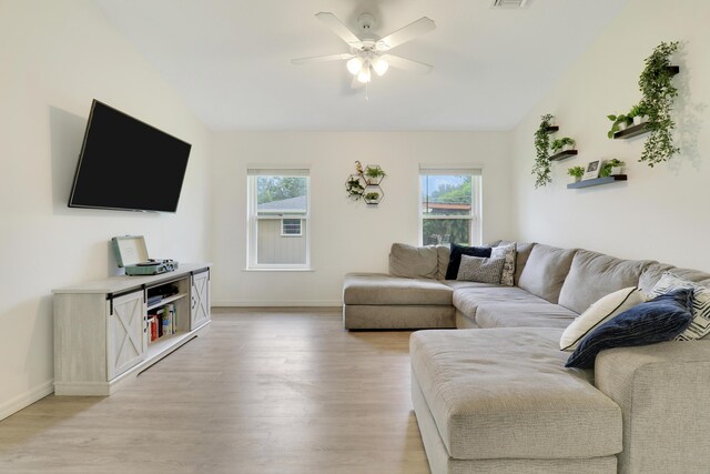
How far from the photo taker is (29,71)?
2.23 metres

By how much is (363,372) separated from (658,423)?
5.90 ft

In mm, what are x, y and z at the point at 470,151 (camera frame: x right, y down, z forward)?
(1599, -1178, 4953)

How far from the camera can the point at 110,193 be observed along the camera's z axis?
2775mm

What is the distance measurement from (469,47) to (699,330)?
2773mm

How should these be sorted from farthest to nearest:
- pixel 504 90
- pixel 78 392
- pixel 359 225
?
pixel 359 225
pixel 504 90
pixel 78 392

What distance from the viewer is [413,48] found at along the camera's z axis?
3248 mm

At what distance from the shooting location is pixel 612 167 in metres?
2.84

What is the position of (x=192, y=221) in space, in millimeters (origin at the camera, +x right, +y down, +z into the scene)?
(-1981, -189, 4379)

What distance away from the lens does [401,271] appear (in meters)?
4.61

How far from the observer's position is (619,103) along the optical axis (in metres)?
2.85

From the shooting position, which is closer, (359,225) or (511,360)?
(511,360)

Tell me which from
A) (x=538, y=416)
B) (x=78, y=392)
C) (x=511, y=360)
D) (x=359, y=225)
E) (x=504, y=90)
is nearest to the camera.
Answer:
(x=538, y=416)

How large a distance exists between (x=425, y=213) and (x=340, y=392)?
125 inches

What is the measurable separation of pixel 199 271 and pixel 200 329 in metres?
0.60

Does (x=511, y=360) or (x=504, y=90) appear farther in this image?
(x=504, y=90)

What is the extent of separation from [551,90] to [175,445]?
4522mm

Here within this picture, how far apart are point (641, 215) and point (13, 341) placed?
13.9 ft

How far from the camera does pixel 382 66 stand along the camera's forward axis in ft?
9.08

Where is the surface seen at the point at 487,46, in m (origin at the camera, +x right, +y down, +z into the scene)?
(1.19, -1.72, 3.23)

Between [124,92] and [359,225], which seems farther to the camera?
[359,225]

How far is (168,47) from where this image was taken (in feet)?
10.6

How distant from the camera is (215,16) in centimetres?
290
